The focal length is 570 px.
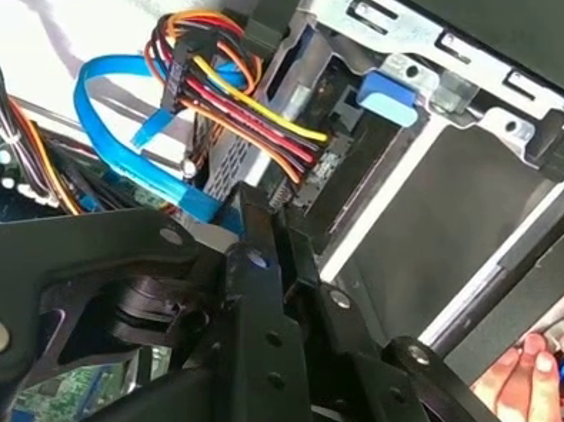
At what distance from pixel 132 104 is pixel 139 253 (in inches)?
9.00

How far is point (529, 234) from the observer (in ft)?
0.595

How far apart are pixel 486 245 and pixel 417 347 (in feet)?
0.314

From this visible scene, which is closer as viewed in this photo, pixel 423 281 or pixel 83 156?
pixel 423 281

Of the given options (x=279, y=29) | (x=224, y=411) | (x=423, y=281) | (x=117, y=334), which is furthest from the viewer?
(x=423, y=281)

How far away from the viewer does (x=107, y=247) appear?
0.324 feet

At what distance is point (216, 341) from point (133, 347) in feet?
0.078

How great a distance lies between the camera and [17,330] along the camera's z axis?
0.071m

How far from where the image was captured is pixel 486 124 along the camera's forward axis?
17.2 centimetres

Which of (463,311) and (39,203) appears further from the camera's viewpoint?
(39,203)

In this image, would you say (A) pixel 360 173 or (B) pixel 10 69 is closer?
(A) pixel 360 173

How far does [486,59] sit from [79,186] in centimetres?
18.7

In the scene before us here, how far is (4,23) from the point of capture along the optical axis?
285mm

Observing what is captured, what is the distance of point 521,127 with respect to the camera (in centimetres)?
17.2

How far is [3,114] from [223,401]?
19.9 centimetres

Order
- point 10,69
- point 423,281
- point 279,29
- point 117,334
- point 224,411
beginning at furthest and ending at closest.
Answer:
point 10,69, point 423,281, point 279,29, point 117,334, point 224,411

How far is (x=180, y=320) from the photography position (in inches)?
4.50

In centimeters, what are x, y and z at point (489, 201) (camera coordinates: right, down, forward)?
(7.7, -0.3, 22.2)

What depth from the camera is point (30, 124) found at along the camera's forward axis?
0.245 meters

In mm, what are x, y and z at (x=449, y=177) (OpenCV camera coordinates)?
(73, -14, 258)

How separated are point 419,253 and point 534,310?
7.1 centimetres

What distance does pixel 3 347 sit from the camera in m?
0.068

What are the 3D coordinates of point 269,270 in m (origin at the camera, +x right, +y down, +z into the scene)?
(-0.003, 0.012, 0.118)
